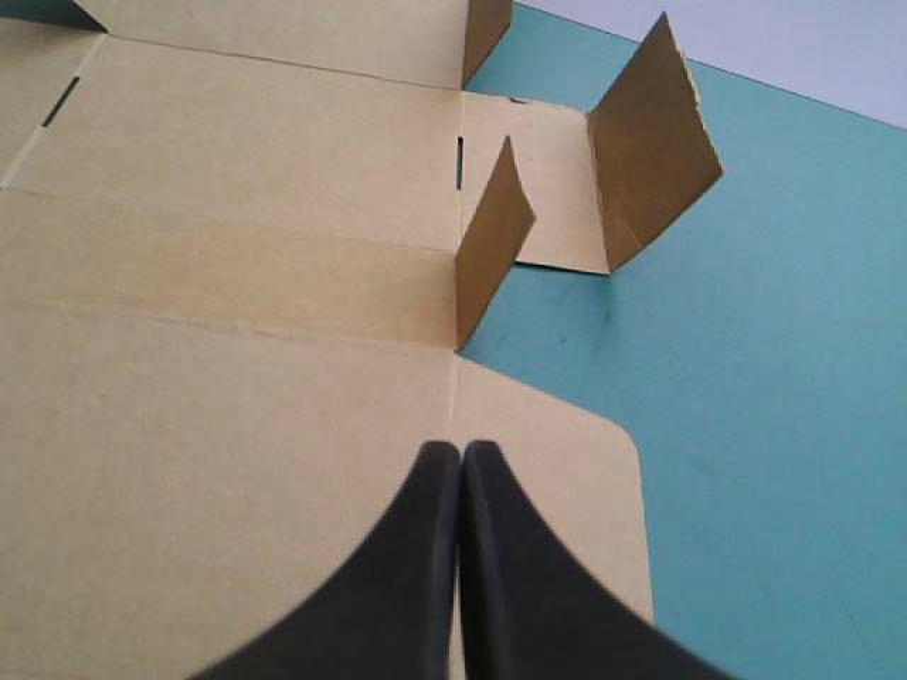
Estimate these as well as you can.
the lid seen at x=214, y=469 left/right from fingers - left by 11.3 cm
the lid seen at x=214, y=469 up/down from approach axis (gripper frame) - down by 11.5 cm
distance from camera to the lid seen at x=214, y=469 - 33.0 cm
